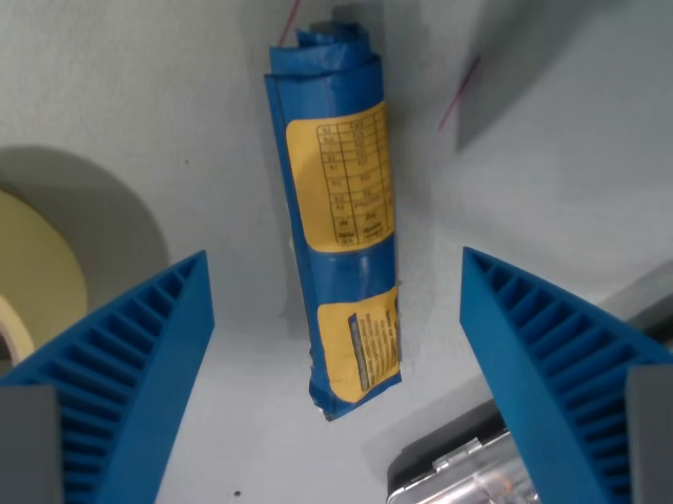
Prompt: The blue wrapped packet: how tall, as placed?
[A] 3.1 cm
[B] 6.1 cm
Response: [A] 3.1 cm

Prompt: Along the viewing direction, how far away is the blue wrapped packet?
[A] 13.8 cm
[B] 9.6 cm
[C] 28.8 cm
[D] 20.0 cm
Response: [D] 20.0 cm

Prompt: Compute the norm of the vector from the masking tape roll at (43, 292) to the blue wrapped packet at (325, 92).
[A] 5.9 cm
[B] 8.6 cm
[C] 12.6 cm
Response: [C] 12.6 cm

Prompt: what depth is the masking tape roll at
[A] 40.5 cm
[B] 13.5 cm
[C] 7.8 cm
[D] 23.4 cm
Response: [D] 23.4 cm

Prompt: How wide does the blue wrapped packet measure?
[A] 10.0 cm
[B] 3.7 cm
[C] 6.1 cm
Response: [B] 3.7 cm

